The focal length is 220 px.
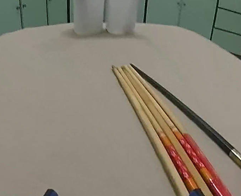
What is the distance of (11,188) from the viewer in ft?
0.430

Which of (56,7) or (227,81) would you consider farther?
(56,7)

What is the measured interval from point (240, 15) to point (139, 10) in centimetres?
106.7

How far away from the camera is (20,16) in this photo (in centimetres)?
170.4

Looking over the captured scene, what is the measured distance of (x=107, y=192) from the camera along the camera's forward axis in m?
0.134

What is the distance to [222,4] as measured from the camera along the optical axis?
192.4 cm

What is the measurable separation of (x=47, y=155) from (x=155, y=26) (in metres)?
0.541

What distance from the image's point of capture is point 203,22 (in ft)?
6.862

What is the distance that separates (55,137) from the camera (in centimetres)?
18.1

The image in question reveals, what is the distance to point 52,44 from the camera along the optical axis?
1.368 ft

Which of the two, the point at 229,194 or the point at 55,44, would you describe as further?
the point at 55,44

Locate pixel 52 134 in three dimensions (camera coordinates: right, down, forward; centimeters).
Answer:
(-6.0, 3.1, 18.3)

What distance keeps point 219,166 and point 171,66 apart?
8.02 inches

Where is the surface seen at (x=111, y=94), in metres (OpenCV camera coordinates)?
(-0.011, -0.004, 0.246)

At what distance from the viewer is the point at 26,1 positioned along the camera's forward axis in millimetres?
1720

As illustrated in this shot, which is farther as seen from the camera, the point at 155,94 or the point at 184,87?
the point at 184,87

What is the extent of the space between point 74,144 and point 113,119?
0.161 feet

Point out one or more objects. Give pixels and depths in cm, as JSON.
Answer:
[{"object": "table", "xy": [17, 119], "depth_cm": 20.1}]
